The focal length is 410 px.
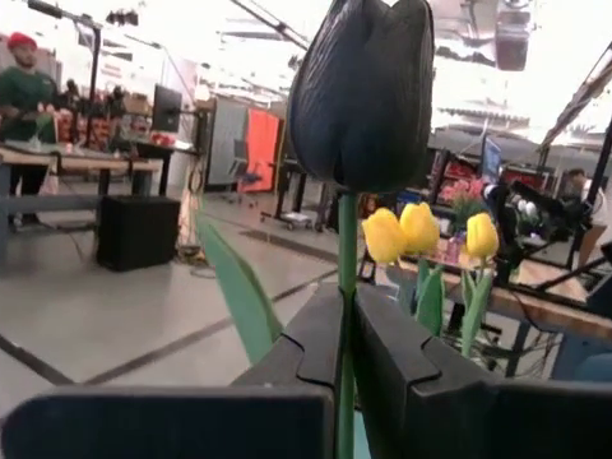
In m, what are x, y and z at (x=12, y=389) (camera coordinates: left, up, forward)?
(1.292, -0.704, 1.803)

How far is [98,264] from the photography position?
349.4 cm

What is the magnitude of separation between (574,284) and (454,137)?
3.37 metres

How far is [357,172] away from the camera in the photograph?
9.3cm

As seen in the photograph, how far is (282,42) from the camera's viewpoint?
505.9 centimetres

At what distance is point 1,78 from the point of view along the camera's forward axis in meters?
2.87

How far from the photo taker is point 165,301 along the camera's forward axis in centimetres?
304.8

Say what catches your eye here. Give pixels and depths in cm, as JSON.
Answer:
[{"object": "black tulip", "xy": [361, 88], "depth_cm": 8.8}]

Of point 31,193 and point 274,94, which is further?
point 274,94

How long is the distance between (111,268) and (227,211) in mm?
2674

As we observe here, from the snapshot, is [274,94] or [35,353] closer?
[35,353]

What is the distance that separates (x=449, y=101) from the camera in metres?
4.68

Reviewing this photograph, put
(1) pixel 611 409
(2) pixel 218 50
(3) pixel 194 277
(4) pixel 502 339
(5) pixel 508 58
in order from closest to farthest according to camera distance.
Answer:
1. (1) pixel 611 409
2. (4) pixel 502 339
3. (3) pixel 194 277
4. (5) pixel 508 58
5. (2) pixel 218 50

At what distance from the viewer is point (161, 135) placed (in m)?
4.33

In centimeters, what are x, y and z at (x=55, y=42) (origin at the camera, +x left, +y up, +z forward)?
(229.3, 171.0, 378.0)

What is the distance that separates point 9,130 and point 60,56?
1262 millimetres

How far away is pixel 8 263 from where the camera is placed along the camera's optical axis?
3.15 m

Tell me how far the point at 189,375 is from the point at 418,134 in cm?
233.3
